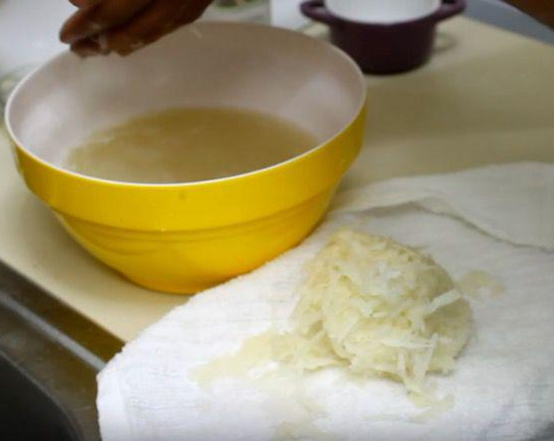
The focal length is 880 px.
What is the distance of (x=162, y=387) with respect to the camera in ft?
1.63

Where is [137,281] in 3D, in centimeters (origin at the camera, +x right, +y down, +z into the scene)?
(-10, 4, 60)

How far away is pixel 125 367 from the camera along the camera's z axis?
51cm

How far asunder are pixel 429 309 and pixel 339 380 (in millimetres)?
66

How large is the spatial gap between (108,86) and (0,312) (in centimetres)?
22

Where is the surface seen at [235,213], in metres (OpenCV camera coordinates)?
(-0.03, 0.00, 0.54)

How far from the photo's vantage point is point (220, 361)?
509mm

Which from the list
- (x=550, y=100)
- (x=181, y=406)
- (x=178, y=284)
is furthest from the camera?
(x=550, y=100)

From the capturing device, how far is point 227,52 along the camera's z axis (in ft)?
2.43

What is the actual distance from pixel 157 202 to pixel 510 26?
2.03ft

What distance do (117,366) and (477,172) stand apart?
0.32 meters

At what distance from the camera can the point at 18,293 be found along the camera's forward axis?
62cm

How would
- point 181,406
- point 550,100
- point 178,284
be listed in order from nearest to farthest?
point 181,406
point 178,284
point 550,100

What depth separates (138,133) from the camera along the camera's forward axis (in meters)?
0.69

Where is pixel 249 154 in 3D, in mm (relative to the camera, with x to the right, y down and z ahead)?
(-20, -49, 649)

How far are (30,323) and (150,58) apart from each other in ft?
0.84

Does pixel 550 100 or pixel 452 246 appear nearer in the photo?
pixel 452 246

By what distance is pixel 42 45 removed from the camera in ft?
2.71

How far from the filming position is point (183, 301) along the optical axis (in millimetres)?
592

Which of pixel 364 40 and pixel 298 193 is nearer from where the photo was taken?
pixel 298 193

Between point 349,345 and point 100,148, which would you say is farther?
point 100,148

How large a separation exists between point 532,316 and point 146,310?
0.81 feet

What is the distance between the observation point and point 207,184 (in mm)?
521
